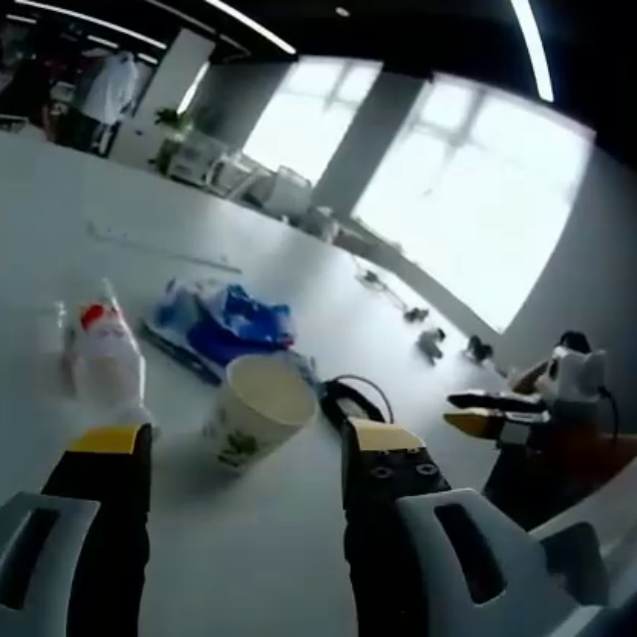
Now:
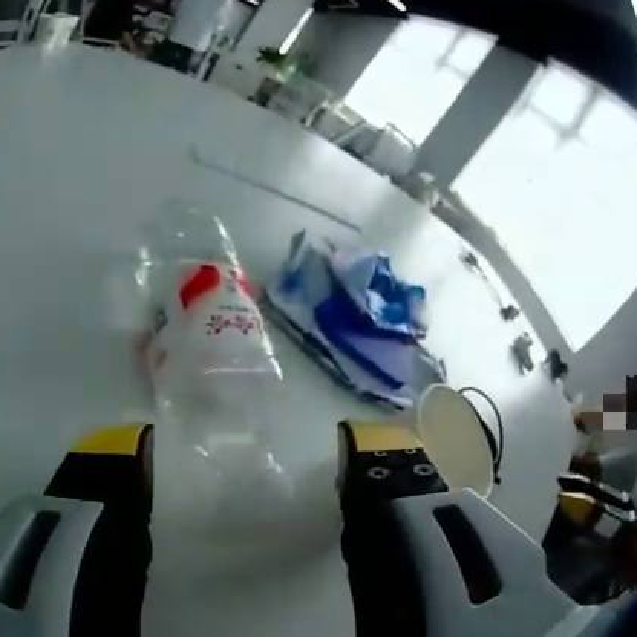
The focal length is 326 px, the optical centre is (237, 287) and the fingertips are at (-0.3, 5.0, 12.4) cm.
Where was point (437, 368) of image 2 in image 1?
[306, 364]
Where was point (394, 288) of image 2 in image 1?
[257, 309]
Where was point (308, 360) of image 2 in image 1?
[181, 367]
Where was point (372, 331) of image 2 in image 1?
[239, 343]
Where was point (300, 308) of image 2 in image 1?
[174, 331]
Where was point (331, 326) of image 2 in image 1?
[201, 342]
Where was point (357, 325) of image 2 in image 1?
[224, 339]
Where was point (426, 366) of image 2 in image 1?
[296, 364]
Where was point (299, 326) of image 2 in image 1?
[172, 344]
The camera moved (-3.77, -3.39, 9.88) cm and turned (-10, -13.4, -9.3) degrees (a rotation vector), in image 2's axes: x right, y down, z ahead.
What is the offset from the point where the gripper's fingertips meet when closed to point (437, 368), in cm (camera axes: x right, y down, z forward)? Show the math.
In image 1: (306, 364)
Lens distortion: too large to triangulate
Depth ≈ 28.5 cm
Right of the camera ≈ 20.7 cm
Down from the camera ≈ 8.3 cm
From the fingertips = (right, down, depth) - fingertips = (20.7, 8.3, 28.5) - (-0.3, 5.0, 12.4) = (21.0, 3.3, 16.1) cm
Is that point where the fingertips would close? no
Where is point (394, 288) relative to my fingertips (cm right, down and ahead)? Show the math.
In image 1: (257, 309)
Lens distortion: too large to triangulate
Depth ≈ 31.4 cm
Right of the camera ≈ 16.4 cm
Down from the camera ≈ 0.1 cm
From the fingertips = (right, down, depth) - fingertips = (16.4, 0.1, 31.4) - (-0.3, 5.0, 12.4) = (16.7, -4.9, 19.0) cm
Is that point where the fingertips would close? no
